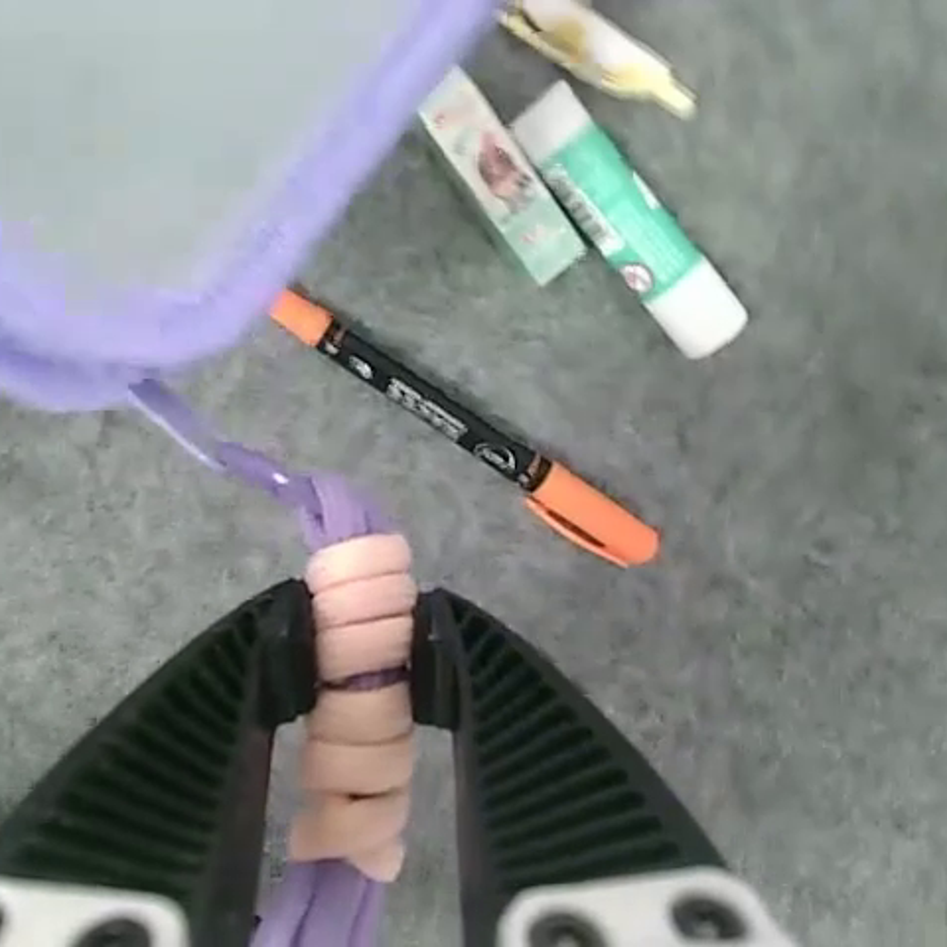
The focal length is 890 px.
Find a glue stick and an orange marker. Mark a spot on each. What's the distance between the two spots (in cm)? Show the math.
Glue stick: pixel (606, 198), depth: about 23.4 cm
Orange marker: pixel (563, 502), depth: about 25.6 cm
Difference across the image: about 8.1 cm
Depth difference = 25.6 - 23.4 = 2.2 cm
Distance = sqrt(difference across the image^2 + depth difference^2) = sqrt(8.1^2 + 2.2^2) = 8.4 cm
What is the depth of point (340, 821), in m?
0.126
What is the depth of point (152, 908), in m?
0.073
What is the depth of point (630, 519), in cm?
26.1
